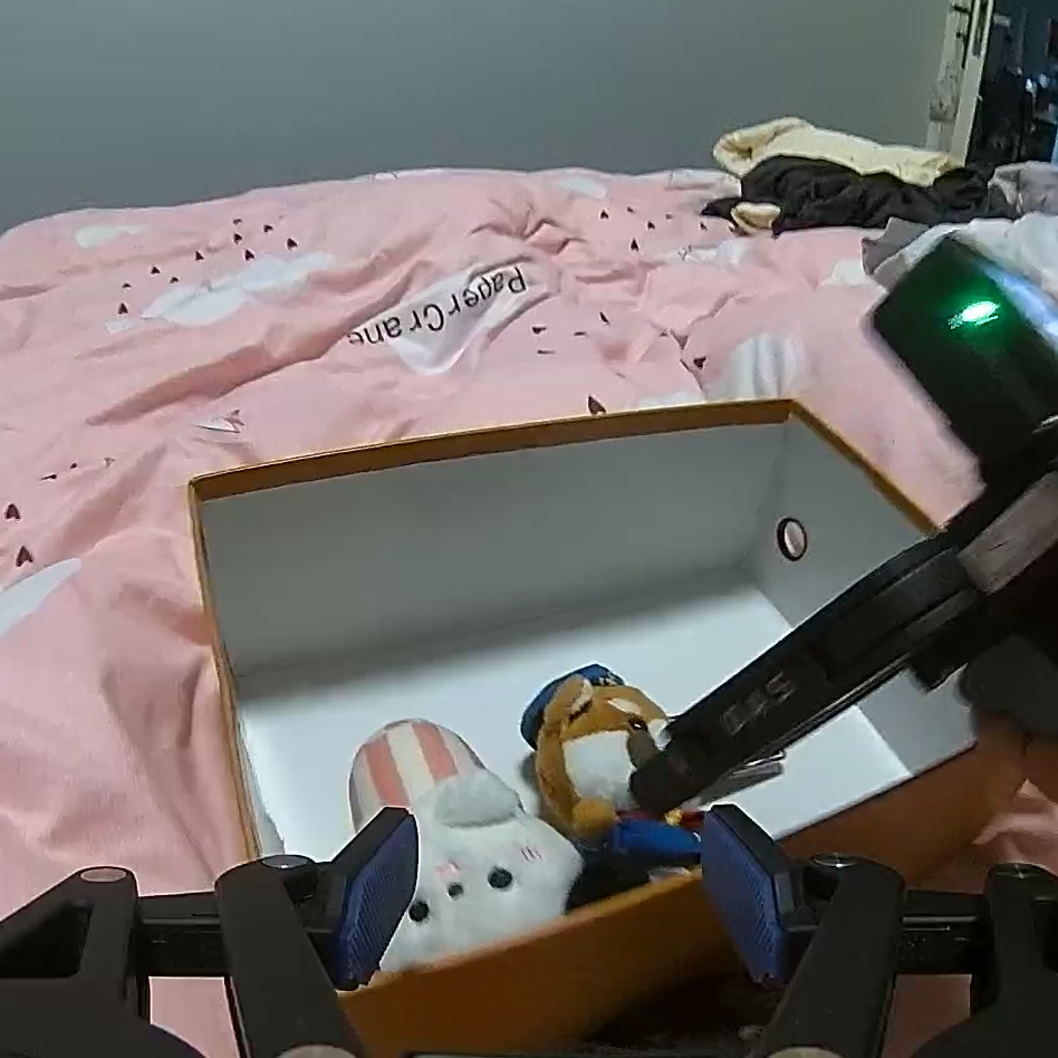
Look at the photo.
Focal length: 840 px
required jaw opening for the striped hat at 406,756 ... 4.4 cm.
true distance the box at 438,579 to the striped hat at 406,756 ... 11.5 cm.
